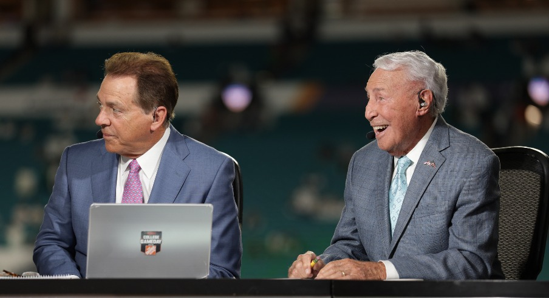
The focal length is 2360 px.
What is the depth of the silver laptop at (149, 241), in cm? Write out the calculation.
Opposite edges: (87, 241), (211, 241)
True size ≈ 26.0 cm
Size in the image = 211 − 87 = 124 px
Depth = focal length × true size / size in the image = 2360 × 26.0 / 124 = 494.8 cm
